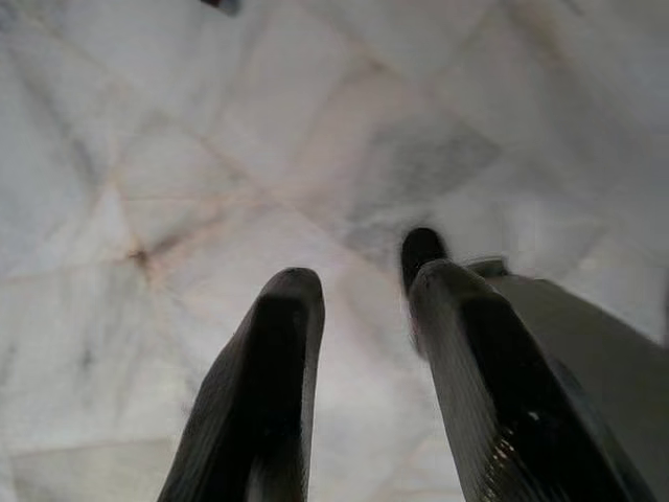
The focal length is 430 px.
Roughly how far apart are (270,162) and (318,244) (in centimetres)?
15.7

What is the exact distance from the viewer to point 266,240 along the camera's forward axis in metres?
0.702

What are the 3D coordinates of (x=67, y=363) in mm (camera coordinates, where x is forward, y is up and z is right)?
(793, -218, -518)

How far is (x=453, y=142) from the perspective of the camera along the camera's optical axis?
2.118ft

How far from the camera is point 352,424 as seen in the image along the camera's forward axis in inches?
27.22

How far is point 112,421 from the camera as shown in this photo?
30.89 inches

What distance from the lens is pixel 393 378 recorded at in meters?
0.676

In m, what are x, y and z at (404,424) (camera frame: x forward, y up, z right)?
(0.677, -0.283, 0.105)

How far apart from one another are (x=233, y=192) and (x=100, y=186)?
0.868ft

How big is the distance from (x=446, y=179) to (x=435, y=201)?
0.038m

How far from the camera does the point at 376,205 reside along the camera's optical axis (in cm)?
66.8

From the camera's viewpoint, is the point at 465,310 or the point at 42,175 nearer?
the point at 465,310

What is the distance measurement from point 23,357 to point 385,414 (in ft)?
2.319

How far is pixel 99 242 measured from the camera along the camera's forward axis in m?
0.764

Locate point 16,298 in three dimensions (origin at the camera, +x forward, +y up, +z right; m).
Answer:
(0.808, -0.096, -0.627)

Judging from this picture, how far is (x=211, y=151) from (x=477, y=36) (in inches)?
18.30

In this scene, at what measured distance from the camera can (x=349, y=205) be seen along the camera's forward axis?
0.675m

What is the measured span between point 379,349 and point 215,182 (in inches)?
15.43

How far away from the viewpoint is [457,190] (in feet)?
2.122

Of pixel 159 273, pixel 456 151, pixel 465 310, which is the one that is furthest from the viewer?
pixel 159 273

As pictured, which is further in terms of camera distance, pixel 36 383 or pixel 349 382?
pixel 36 383

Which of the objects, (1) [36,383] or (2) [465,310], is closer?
(2) [465,310]

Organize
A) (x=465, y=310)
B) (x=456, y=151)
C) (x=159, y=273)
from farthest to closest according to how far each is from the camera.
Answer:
1. (x=159, y=273)
2. (x=456, y=151)
3. (x=465, y=310)
